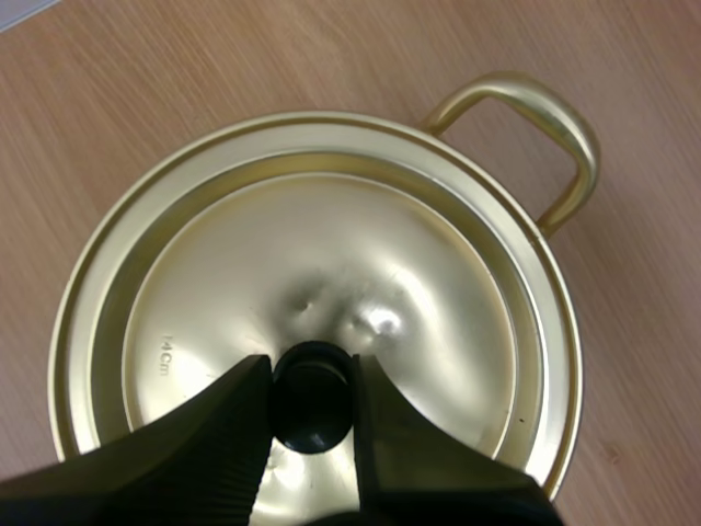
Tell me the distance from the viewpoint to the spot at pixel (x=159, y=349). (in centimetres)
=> Around 14.3 centimetres.
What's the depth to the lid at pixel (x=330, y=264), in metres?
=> The depth is 0.143 metres.
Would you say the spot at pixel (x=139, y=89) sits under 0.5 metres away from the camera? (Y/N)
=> Y
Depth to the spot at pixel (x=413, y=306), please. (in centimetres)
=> I'd say 14.2 centimetres.
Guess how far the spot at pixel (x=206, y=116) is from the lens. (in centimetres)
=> The spot at pixel (x=206, y=116) sits about 20.5 centimetres away.
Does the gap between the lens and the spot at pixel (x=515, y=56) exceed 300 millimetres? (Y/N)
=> N
